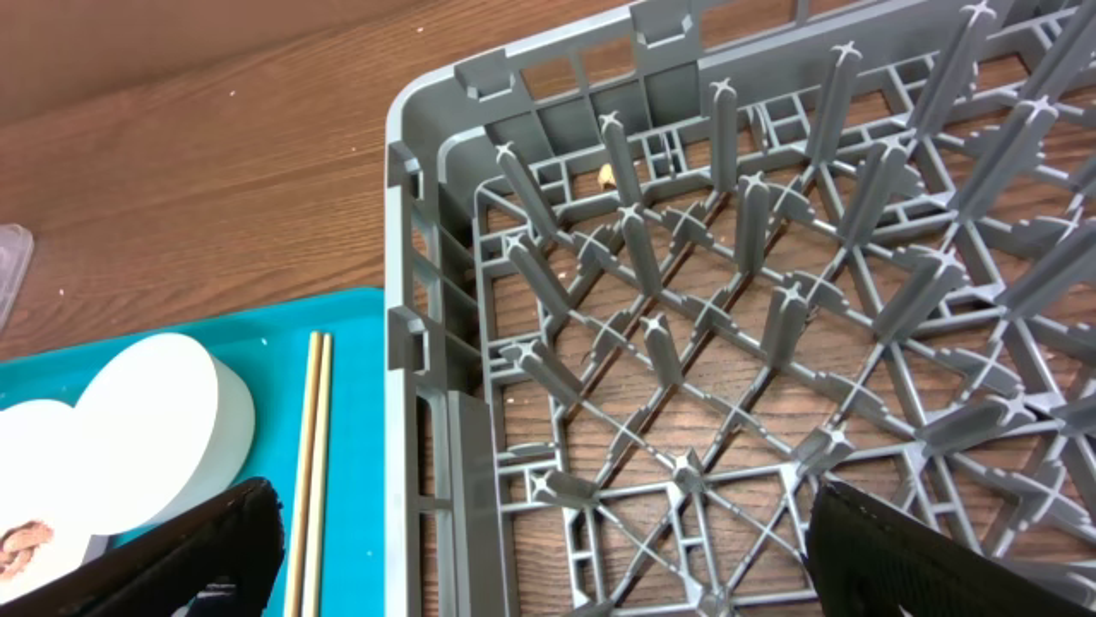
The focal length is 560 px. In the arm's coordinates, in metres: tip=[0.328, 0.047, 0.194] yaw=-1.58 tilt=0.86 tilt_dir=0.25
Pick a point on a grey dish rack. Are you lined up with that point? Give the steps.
Grey dish rack: pixel (720, 345)
Going straight down, the gripper lands at: (652, 529)
Gap right in the image ≈ 0.040 m
Gap up in the image ≈ 0.092 m
Image right, in the arm's axes = (cos(yaw), sin(yaw)) = (cos(-1.58), sin(-1.58)) = (-0.009, -1.000)
Image up, in the arm's axes = (-sin(yaw), cos(yaw)) = (1.000, -0.009)
Move = gap right × image right + gap up × image up = 0.040 × (-0.009, -1.000) + 0.092 × (1.000, -0.009) = (0.092, -0.041) m
New position = tip + move = (0.328, 0.047) + (0.092, -0.041) = (0.420, 0.006) m
Length of the move = √(0.092² + (-0.041)²) = 0.101 m
Lined up (within 0.02 m)? 0.101 ≥ 0.02, so no
